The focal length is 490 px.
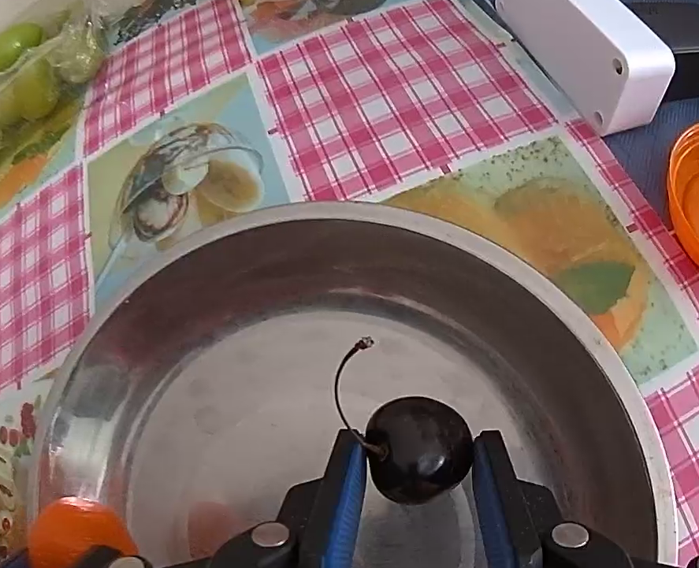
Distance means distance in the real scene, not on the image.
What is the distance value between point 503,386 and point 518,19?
192mm

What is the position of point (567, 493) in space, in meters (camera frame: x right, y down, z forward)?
(0.070, 0.068, 0.135)

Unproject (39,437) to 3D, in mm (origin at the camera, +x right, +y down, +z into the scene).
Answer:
(-130, 59, 162)

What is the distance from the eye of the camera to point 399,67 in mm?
234

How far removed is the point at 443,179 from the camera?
20.0 cm

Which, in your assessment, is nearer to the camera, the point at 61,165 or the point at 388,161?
the point at 388,161

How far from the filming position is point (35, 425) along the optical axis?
0.665 ft

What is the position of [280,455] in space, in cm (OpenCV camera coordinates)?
(-2.6, 6.3, 17.0)

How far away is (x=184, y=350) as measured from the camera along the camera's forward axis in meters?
0.19

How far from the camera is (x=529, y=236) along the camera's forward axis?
0.594ft

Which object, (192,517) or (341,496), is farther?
(192,517)

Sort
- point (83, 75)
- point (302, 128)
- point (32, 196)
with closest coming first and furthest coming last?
point (302, 128)
point (32, 196)
point (83, 75)

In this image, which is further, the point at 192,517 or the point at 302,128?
the point at 302,128

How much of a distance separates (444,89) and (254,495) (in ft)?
0.66

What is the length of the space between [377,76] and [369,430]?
186 millimetres

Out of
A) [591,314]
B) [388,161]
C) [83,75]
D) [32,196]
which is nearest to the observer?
[591,314]

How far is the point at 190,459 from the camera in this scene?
0.580ft

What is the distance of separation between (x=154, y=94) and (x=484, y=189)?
0.700 feet

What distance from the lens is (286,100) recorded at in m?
0.24

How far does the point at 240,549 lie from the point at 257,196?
17.3 centimetres

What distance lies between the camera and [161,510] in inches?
6.73

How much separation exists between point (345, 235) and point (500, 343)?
6.5 cm

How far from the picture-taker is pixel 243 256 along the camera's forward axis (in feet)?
0.58
